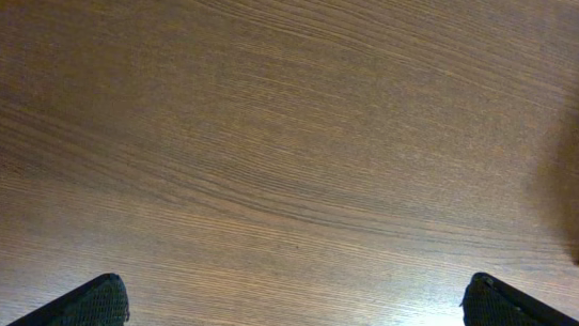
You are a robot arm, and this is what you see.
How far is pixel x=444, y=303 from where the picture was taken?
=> Its depth is about 35 centimeters.
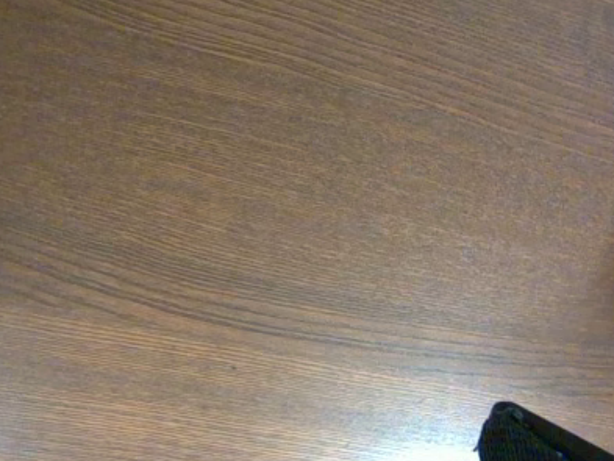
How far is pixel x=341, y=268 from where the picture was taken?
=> Its depth is about 33 centimeters.
